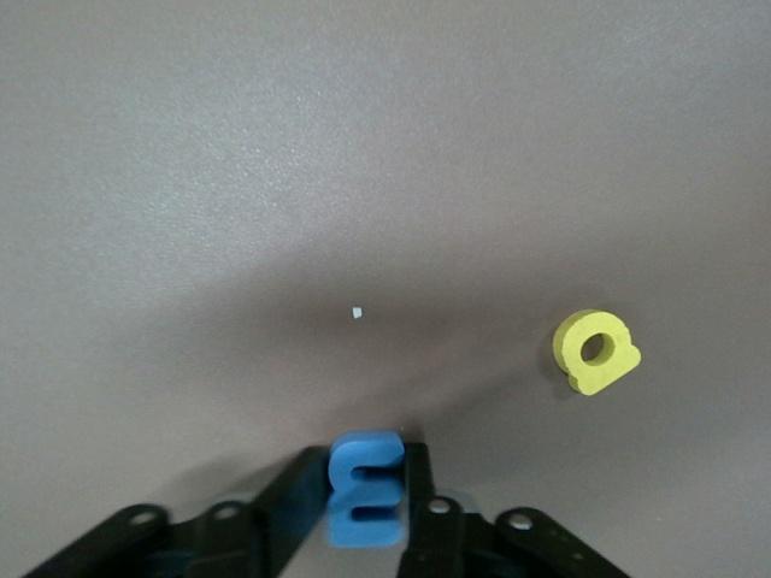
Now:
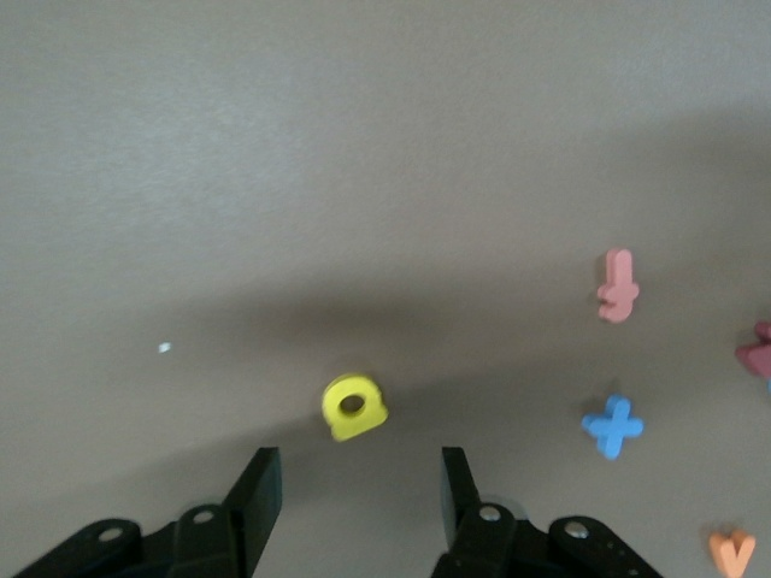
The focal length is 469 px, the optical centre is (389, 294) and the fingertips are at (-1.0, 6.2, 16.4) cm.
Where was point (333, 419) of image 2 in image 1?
[576, 368]
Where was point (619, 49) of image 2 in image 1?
out of view
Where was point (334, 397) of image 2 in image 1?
[574, 341]
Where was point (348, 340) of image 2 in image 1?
[575, 267]
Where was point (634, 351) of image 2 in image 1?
out of view
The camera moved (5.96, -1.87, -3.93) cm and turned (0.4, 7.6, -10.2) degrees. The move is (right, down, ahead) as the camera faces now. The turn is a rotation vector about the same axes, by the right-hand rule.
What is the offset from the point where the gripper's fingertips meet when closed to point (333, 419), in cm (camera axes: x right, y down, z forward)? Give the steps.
In image 1: (576, 368)
Lens distortion: small
Corrected for the turn = (576, 368) rotated by (-0.4, -7.6, 10.2) degrees = (492, 394)
Shift in x = 492 - 333 = 159 px
Pixels from centre = 492 - 389 = 103 px
Depth = (focal length × move right - pixels from centre × move ahead) / shift = (469 × 5.96 - 103 × (-3.93)) / 159 = (2795.24 - (-404.79)) / 159 = 3200.03 / 159 = 20.1 cm
Right of the camera = (x - centre x) × depth / focal length = (333 - 389) × 20.1 / 469 = -2.4 cm
Down from the camera = (y - centre y) × depth / focal length = (419 - 294) × 20.1 / 469 = 5.4 cm
From the fingertips = (right, down, depth) - fingertips = (-2.4, 5.4, 20.1) - (-1.0, 6.2, 16.4) = (-1.4, -0.8, 3.7) cm
Between the fingers? no
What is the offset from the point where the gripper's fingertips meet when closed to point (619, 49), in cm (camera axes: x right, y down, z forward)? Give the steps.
In image 1: out of view, so can't triangulate
Estimated depth ≈ 21.4 cm
Right of the camera ≈ 10.7 cm
Down from the camera ≈ -11.3 cm
From the fingertips = (right, down, depth) - fingertips = (10.7, -11.3, 21.4) - (-1.0, 6.2, 16.4) = (11.7, -17.5, 5.0) cm
Between the fingers? no
